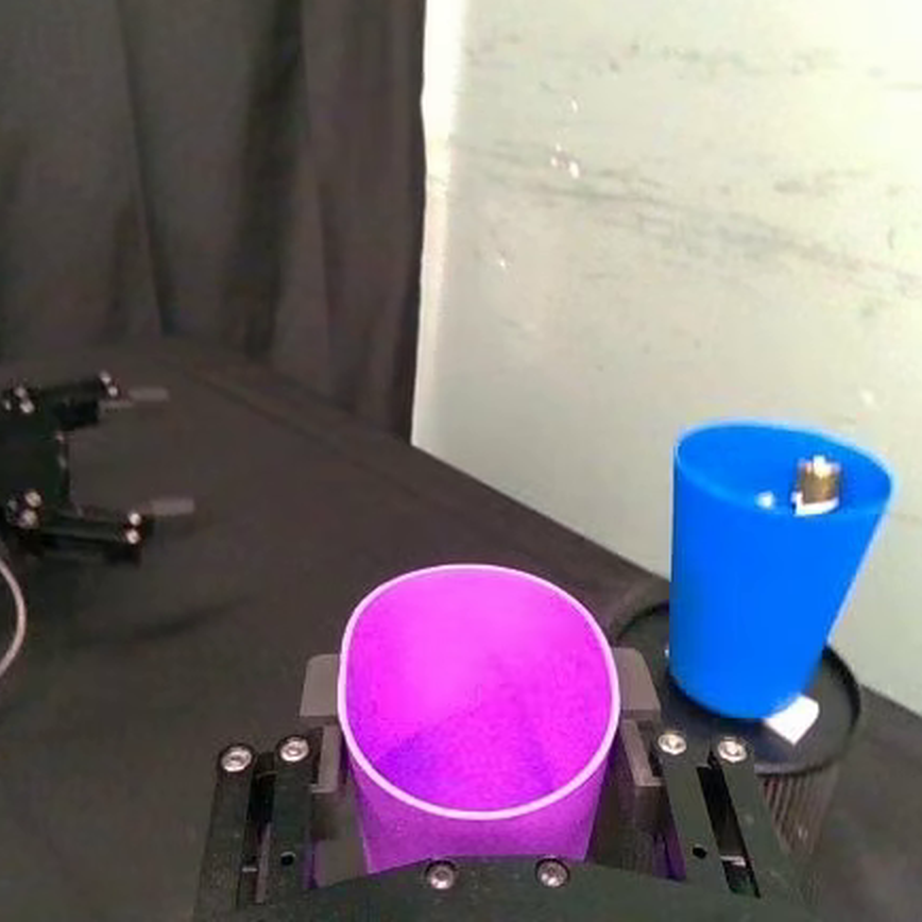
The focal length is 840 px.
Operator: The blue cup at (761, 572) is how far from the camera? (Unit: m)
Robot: approx. 0.24 m
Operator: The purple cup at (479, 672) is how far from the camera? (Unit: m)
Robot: approx. 0.17 m
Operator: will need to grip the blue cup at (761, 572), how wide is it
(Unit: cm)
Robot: approx. 5 cm
